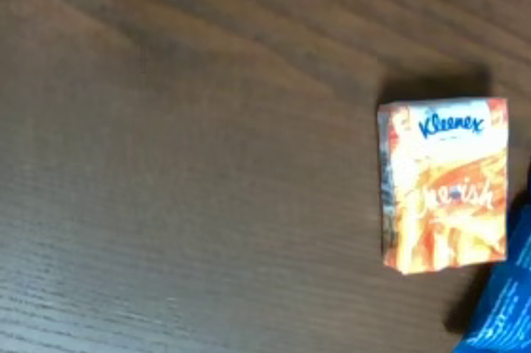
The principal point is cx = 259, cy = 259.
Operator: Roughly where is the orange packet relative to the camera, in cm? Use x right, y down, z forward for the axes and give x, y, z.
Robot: (7.7, -5.2, 26.1)
